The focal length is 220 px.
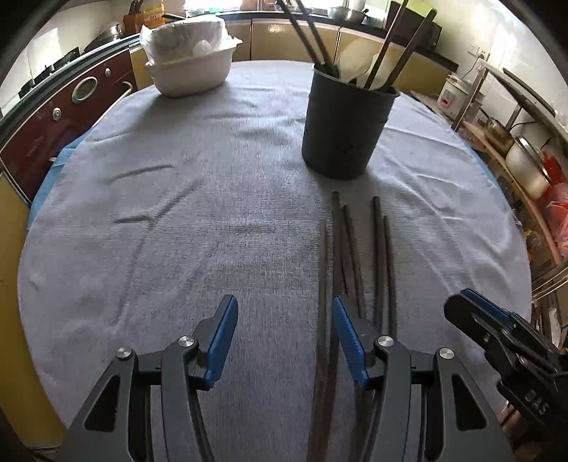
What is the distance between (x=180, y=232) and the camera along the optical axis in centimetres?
16.8

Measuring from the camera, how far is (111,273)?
143 mm

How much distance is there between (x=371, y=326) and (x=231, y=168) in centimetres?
19.0

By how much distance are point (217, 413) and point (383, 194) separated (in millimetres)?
244

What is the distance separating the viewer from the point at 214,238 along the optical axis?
16.8cm

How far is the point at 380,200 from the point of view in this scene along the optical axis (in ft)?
0.67

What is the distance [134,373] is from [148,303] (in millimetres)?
94

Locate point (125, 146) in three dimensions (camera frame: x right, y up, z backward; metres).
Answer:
(-0.224, 0.139, -0.227)

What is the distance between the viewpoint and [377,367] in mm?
67

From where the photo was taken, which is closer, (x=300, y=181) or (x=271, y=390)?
(x=271, y=390)

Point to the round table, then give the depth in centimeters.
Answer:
(124, 213), 17.2 centimeters

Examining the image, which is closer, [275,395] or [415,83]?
[275,395]

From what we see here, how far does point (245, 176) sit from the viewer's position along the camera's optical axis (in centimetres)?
20.4

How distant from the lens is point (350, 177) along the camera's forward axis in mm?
210

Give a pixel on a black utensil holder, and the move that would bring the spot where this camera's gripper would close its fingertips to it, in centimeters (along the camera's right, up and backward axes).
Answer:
[346,132], offset (5.4, 13.1, -3.3)

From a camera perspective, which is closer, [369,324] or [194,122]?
[369,324]

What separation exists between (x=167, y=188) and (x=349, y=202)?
0.18m

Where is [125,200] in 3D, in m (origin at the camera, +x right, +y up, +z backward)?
(-0.164, 0.046, -0.180)

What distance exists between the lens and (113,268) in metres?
0.14

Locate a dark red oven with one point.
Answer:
[53, 117]
